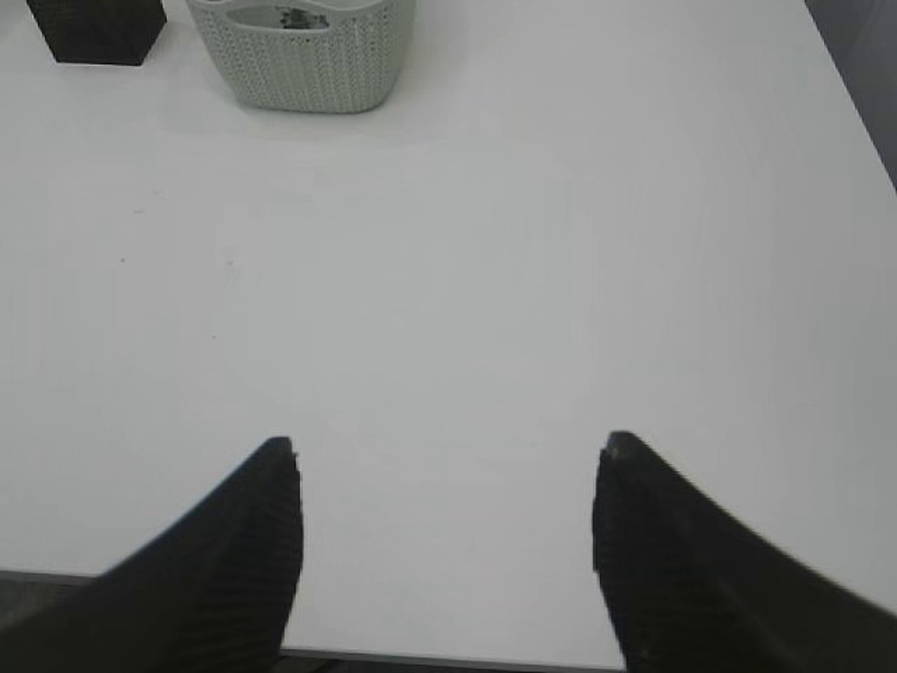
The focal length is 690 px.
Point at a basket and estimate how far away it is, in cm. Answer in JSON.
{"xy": [288, 55], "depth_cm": 47.3}
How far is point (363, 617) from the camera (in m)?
0.311
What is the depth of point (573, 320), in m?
0.410
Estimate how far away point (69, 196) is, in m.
0.470
